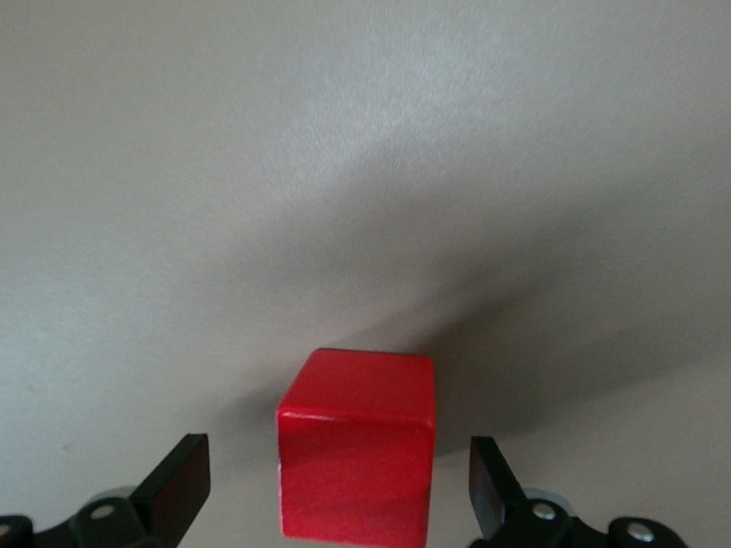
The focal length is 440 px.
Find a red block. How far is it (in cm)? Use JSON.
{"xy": [356, 410], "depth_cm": 13.5}
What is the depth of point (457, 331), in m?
0.172
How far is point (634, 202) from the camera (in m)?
0.153
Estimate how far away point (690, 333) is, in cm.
16.2
